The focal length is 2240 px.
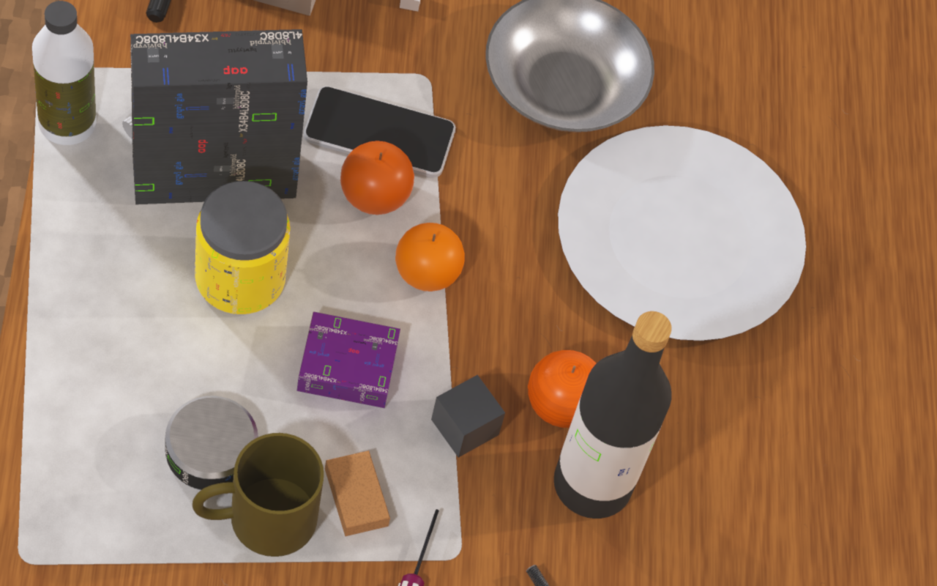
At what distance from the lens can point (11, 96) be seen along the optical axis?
3.240m

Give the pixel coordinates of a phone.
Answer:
(379,122)

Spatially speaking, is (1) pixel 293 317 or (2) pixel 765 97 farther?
(2) pixel 765 97

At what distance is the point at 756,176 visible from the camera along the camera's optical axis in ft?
7.542

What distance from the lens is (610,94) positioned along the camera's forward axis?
233.8 cm

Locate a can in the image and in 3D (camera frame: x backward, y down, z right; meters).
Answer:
(207,440), at (-2.049, 0.135, -0.239)

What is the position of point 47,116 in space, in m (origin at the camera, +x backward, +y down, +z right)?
(-2.198, -0.173, -0.414)

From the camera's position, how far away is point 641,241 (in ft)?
7.391

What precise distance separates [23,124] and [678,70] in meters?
1.210

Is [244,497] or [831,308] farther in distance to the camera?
[831,308]

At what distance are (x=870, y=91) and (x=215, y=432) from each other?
815 mm

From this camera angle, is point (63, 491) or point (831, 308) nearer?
point (63, 491)

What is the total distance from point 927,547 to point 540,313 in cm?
43.4

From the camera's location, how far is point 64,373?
2.105 m

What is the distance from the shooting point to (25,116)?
10.583 feet

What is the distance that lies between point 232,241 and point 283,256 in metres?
0.061

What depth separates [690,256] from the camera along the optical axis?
7.384 ft

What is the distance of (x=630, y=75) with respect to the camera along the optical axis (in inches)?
92.03

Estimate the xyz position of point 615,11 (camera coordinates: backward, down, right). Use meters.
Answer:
(-2.350, -0.296, 0.154)
